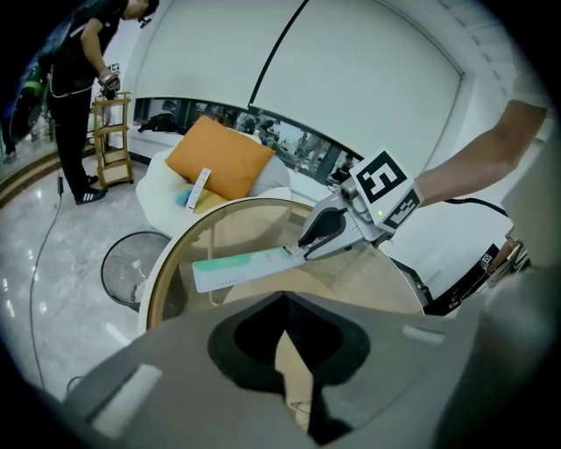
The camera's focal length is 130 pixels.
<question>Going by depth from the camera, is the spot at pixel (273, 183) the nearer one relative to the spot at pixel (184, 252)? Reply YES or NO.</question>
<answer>NO</answer>
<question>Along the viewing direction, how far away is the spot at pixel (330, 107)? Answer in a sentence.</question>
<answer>In this image, the depth of the spot at pixel (330, 107) is roughly 80.9 centimeters.</answer>
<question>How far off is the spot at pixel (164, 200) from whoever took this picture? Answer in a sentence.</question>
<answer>In camera coordinates, the spot at pixel (164, 200) has a depth of 50.2 centimeters.</answer>
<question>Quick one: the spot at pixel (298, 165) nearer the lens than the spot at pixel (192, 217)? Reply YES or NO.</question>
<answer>NO</answer>
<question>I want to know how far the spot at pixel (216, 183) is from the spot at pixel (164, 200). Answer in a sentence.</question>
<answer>The spot at pixel (216, 183) and the spot at pixel (164, 200) are 27.3 centimeters apart.</answer>
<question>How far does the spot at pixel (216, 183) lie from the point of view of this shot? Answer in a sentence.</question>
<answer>The camera is separated from the spot at pixel (216, 183) by 62.3 centimeters.</answer>
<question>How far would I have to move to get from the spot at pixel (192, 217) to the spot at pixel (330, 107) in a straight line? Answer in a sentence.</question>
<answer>The spot at pixel (192, 217) and the spot at pixel (330, 107) sit about 123.2 centimeters from each other.</answer>
